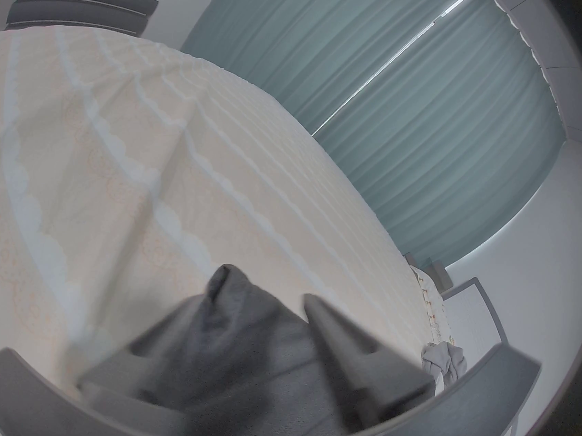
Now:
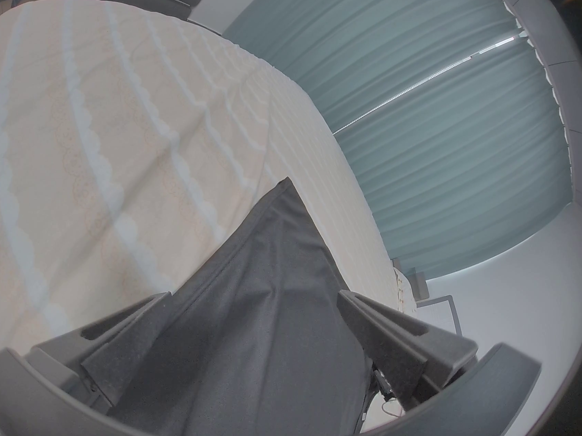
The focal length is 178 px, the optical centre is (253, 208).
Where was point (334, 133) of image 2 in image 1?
[314, 132]
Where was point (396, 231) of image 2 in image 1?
[403, 224]
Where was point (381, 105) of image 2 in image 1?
[358, 91]
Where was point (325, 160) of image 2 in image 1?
[309, 166]
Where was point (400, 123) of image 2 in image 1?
[383, 107]
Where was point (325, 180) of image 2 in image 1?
[316, 196]
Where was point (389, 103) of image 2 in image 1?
[366, 87]
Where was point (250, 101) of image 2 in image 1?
[155, 97]
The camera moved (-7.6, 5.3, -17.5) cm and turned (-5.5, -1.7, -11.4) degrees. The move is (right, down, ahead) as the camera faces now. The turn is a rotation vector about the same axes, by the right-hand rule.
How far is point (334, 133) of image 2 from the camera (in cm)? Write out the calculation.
Same point in image 1: (314, 132)
Lens distortion: too large to triangulate
Depth ≈ 134.8 cm
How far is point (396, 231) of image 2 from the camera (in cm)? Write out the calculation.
Same point in image 1: (403, 224)
Lens distortion: too large to triangulate
Depth ≈ 132.9 cm
